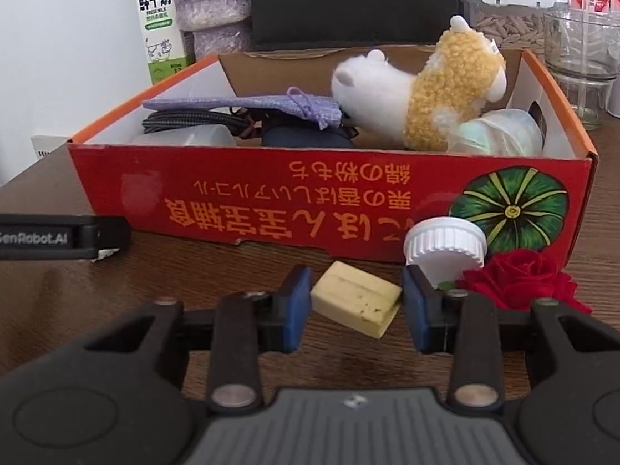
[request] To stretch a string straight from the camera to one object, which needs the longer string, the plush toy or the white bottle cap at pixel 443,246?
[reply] the plush toy
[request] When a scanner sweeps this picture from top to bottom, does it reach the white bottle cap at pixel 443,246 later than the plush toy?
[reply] yes
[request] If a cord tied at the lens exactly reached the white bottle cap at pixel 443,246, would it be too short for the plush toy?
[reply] yes
